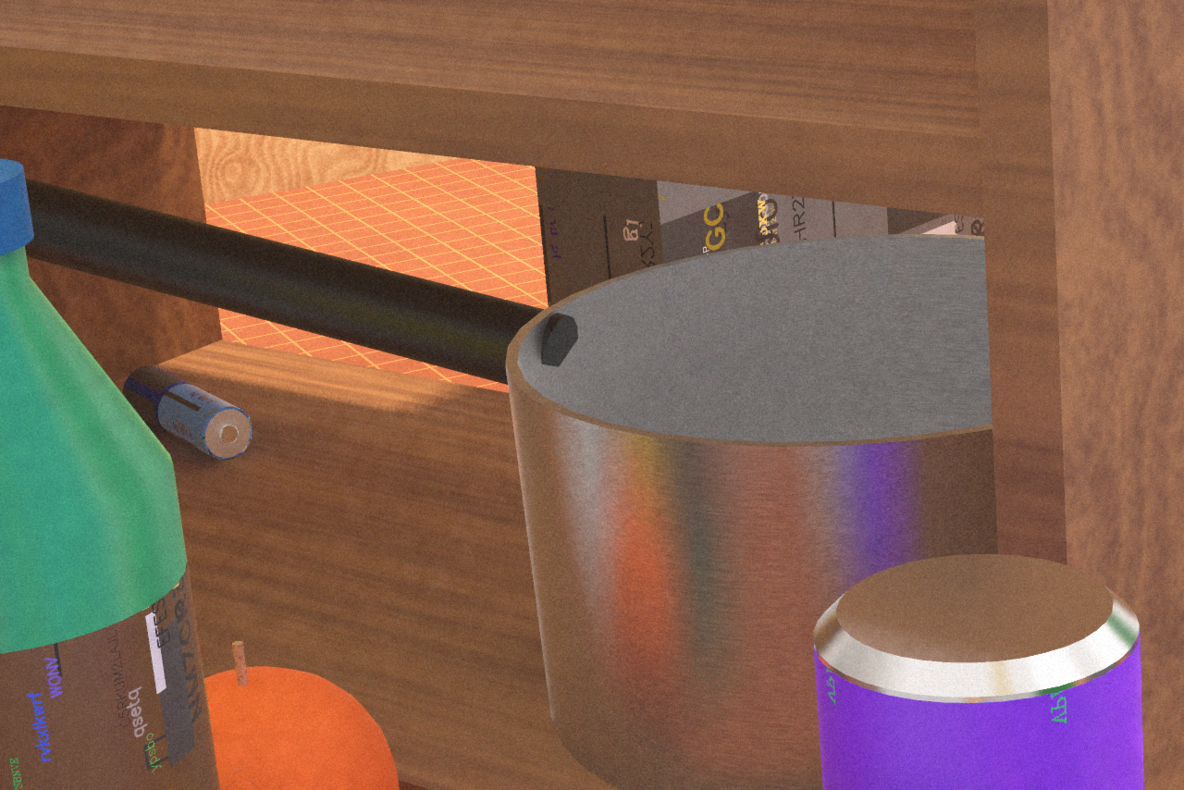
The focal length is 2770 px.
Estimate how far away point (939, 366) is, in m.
0.764
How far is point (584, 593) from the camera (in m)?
0.653
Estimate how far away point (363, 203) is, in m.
1.302
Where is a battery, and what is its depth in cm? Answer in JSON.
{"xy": [189, 413], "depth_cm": 92.3}
